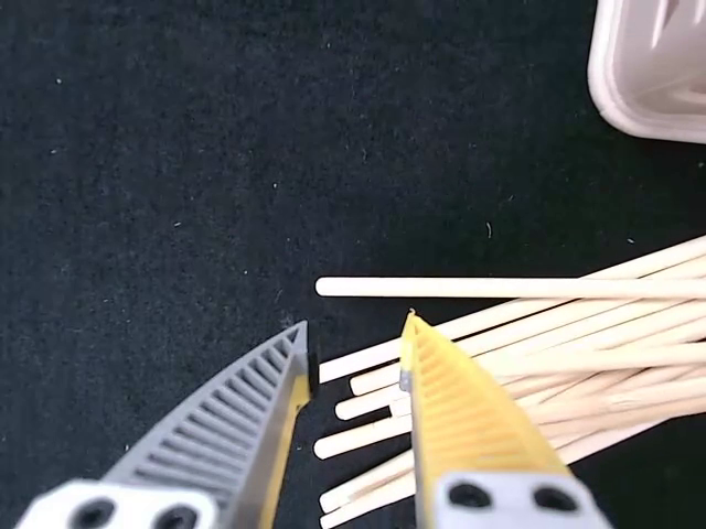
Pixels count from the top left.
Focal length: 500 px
foreground pick, pixel (105,132) vs the basket at (651,66) = basket at (651,66)
pixel (642,87) z distance from camera (centimetres) = 13.2
sensor-to-pixel (667,353) distance (centimetres) = 14.5
further back: pixel (244,490) or pixel (330,271) = pixel (330,271)
pixel (461,44) camera range (centimetres) = 14.5
pixel (413,202) camera distance (centimetres) = 15.1
distance from pixel (642,87) to the basket at (651,66) (centimetres) = 1.0
pixel (105,132) distance from pixel (667,353) (centimetres) = 17.8
